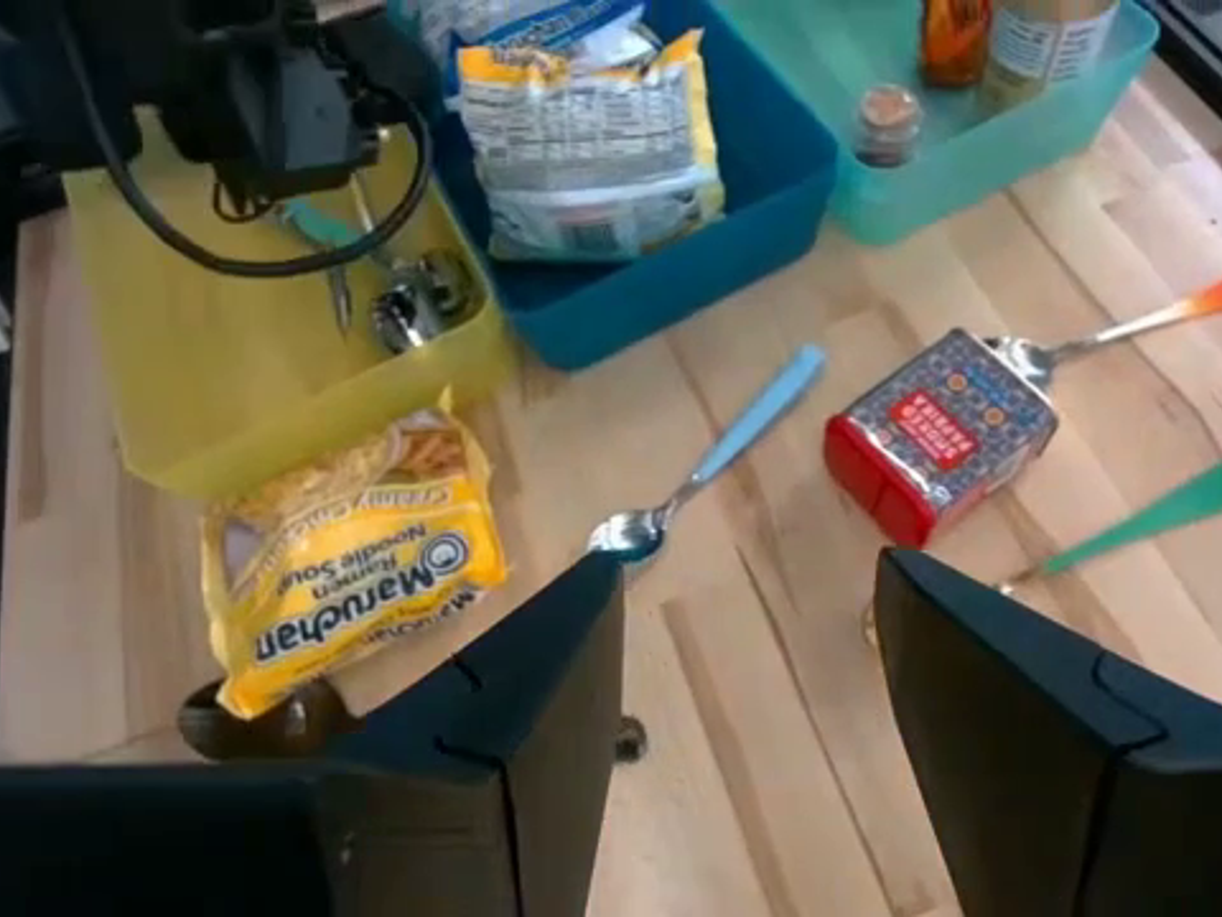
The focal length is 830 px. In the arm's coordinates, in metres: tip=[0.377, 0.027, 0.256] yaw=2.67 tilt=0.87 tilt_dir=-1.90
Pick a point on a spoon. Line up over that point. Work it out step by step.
Spoon: pixel (637, 538)
Going straight down, the gripper lands at: (824, 801)
Offset right in the picture ≈ -0.078 m
Offset up in the picture ≈ 0.113 m
Picture right, in the arm's axes = (cos(yaw), sin(yaw)) = (cos(2.67), sin(2.67)) = (-0.891, 0.454)
Picture up, in the arm's axes = (-sin(yaw), cos(yaw)) = (-0.454, -0.891)
Move = offset right × picture right + offset up × picture up = -0.078 × (-0.891, 0.454) + 0.113 × (-0.454, -0.891) = (0.018, -0.136) m
New position = tip + move = (0.377, 0.027) + (0.018, -0.136) = (0.395, -0.109) m
Distance to move = √(0.018² + (-0.136)²) = 0.137 m
Lined up to begin with (within 0.02 m)? 0.137 ≥ 0.02, so no
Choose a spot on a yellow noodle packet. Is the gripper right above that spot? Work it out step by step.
Yellow noodle packet: pixel (350, 551)
Going straight down, the gripper lands at: (824, 801)
Offset right in the picture ≈ -0.198 m
Offset up in the picture ≈ 0.099 m
Picture right, in the arm's axes = (cos(yaw), sin(yaw)) = (cos(2.67), sin(2.67)) = (-0.891, 0.454)
Picture up, in the arm's axes = (-sin(yaw), cos(yaw)) = (-0.454, -0.891)
Move = offset right × picture right + offset up × picture up = -0.198 × (-0.891, 0.454) + 0.099 × (-0.454, -0.891) = (0.131, -0.178) m
New position = tip + move = (0.377, 0.027) + (0.131, -0.178) = (0.508, -0.151) m
Distance to move = √(0.131² + (-0.178)²) = 0.221 m
Lined up (within 0.02 m)? 0.221 ≥ 0.02, so no
